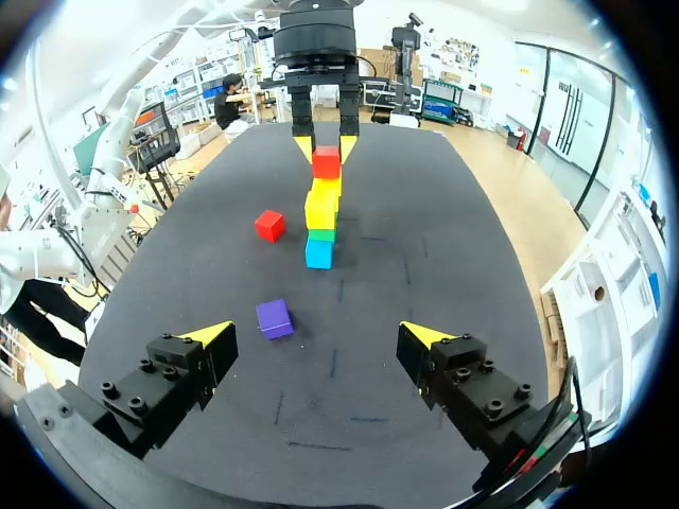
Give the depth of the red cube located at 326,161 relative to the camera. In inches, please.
~9.5 inches
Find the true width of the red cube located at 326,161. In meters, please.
~0.032 meters
